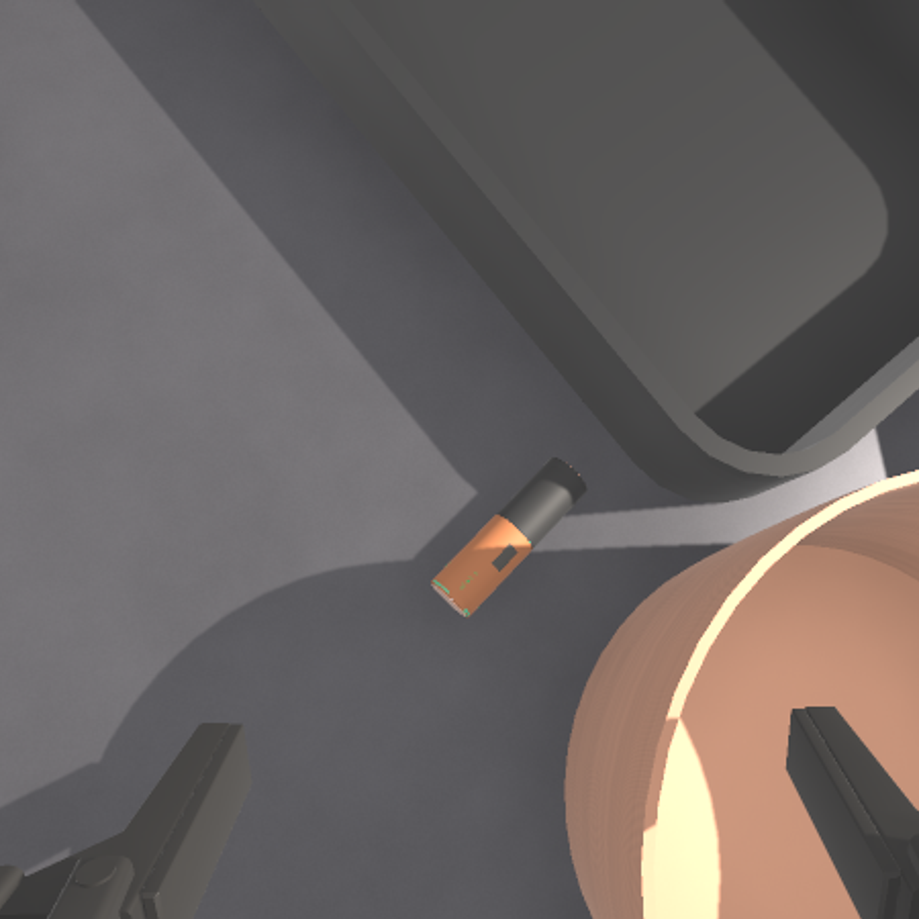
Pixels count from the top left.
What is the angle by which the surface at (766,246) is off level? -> 0°.
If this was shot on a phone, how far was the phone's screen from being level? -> 13°.
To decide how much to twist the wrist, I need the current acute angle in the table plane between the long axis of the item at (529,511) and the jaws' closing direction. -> 45°.
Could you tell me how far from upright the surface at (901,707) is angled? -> 90°.
